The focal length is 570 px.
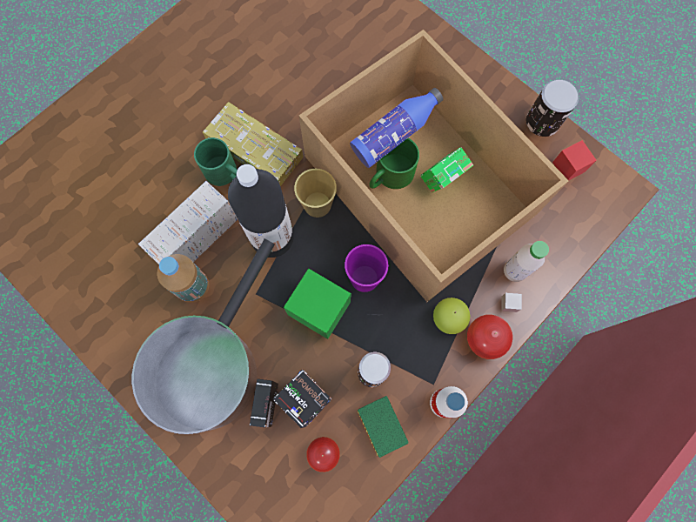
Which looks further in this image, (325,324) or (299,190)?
(299,190)

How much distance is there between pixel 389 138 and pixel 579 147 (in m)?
0.406

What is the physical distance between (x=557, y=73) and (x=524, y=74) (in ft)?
0.449

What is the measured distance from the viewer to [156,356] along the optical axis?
1055 millimetres

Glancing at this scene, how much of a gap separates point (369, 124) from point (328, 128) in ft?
0.389

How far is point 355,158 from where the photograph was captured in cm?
119.9

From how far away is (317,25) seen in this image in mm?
1293

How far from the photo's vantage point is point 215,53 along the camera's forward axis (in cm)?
127.2

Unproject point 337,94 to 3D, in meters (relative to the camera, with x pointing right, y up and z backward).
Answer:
(-0.020, 0.309, -1.051)

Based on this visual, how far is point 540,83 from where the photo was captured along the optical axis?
2319 millimetres

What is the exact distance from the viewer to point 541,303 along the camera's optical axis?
1.124 meters

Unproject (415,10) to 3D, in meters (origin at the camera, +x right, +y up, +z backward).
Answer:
(0.155, 0.577, -1.305)

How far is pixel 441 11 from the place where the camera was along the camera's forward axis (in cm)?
240.8

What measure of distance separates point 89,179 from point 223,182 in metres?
0.286

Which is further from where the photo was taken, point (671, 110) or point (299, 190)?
point (671, 110)

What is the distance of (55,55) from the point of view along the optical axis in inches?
92.19

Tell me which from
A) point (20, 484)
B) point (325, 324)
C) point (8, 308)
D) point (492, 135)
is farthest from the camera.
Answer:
point (8, 308)
